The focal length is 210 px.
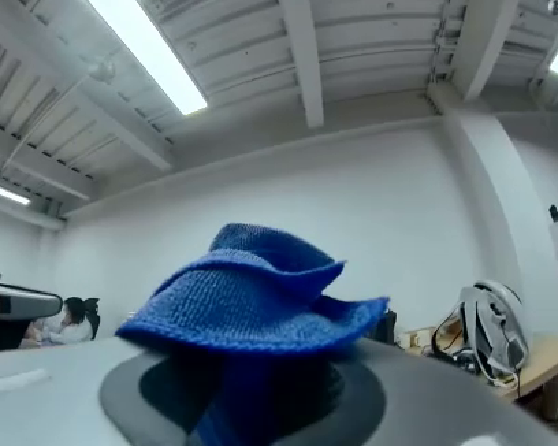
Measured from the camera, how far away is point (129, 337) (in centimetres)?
6.4

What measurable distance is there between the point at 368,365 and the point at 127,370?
3.19 inches

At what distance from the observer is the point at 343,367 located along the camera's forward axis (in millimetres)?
67

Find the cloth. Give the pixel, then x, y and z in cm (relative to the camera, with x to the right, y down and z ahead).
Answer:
(252, 298), at (-1.0, 3.1, 8.0)

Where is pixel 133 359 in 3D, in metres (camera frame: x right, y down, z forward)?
(-0.048, 0.047, 0.053)

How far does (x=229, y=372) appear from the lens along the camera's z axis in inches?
3.15

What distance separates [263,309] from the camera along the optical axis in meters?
0.08

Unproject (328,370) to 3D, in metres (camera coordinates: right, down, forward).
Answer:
(0.020, 0.055, 0.069)

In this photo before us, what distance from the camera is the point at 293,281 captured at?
91 millimetres

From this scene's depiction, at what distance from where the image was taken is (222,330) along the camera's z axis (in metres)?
0.07

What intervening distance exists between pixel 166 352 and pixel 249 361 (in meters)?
0.04

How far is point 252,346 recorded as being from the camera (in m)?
0.07

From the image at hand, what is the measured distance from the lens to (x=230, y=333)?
2.73 inches
